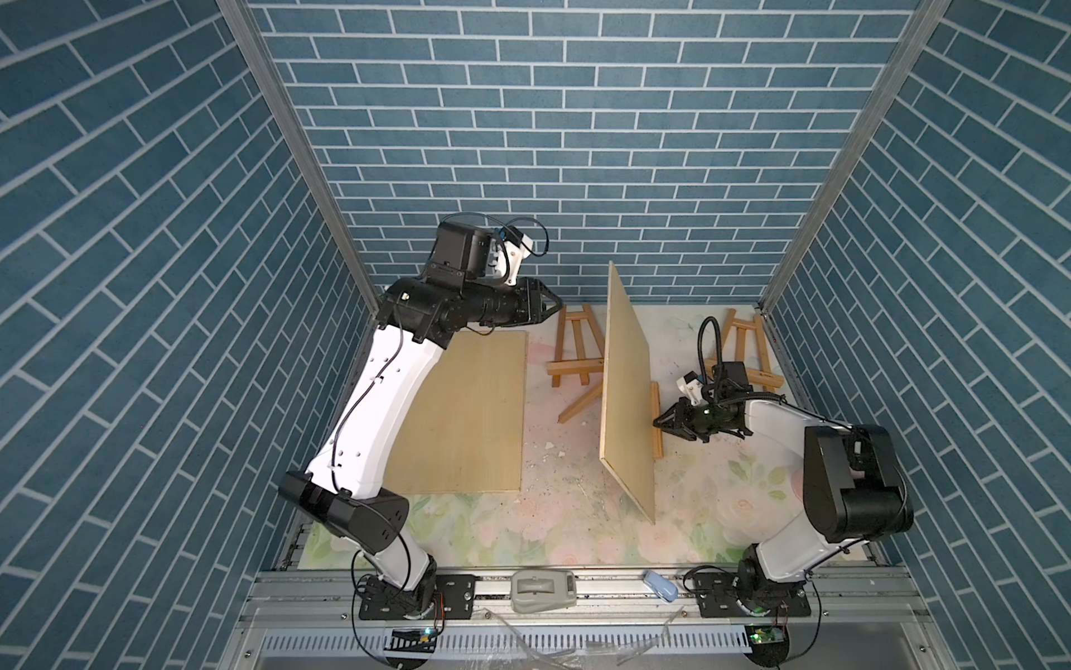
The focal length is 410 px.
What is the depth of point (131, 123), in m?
0.54
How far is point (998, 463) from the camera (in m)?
0.62
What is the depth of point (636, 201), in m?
1.00
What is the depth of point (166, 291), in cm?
59.0
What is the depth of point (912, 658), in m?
0.71
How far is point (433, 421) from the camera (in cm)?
97.4
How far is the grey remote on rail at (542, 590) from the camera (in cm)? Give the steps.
True size ~ 7.4 cm
Opposite edges: (542, 568), (542, 611)
Size in the image = 611 - 568 = 43 px
Distance from the camera = focal length * true size / size in the image = 410 * 7.4 / 43 = 70.6 cm
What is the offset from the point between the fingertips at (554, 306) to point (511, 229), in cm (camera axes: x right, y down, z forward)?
-6.4, -10.9, -6.3
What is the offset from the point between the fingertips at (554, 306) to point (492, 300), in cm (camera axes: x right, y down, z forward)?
-8.5, 0.1, -11.6
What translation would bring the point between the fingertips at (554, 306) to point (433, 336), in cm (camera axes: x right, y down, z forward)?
-13.4, 5.2, -21.8
